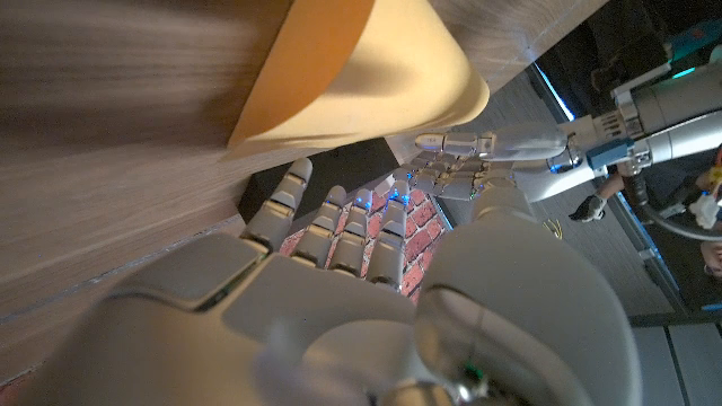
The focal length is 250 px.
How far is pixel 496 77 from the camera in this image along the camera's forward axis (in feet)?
1.698

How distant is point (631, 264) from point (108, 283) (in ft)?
7.452

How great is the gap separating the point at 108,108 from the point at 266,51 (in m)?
0.069

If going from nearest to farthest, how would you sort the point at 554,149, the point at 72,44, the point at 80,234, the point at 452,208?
the point at 72,44, the point at 80,234, the point at 554,149, the point at 452,208

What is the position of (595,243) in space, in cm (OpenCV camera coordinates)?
(146.8, 18.4, 160.4)

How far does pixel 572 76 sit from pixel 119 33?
1.568 m

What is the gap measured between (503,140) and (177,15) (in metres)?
0.232

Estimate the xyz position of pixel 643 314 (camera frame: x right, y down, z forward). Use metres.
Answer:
(1.734, 0.589, 1.566)

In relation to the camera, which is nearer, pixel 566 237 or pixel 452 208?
pixel 566 237

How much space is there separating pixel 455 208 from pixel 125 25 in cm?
219.8

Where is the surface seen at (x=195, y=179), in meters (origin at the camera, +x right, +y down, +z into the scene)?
(-0.125, -0.022, 0.186)

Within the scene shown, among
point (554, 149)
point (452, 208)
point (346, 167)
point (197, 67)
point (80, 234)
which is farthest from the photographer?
point (452, 208)

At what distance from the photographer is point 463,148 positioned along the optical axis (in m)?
0.242

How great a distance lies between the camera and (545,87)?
4.803 ft

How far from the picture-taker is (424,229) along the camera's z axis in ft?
3.254

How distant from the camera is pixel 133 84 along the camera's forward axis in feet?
0.327

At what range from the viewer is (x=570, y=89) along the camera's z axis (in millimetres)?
1264

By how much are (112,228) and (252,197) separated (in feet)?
0.336

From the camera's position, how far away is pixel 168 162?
0.497 ft

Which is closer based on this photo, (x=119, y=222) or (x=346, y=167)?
(x=119, y=222)

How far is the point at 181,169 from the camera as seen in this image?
0.540 feet

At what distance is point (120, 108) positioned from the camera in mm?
105

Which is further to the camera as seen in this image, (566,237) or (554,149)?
(566,237)
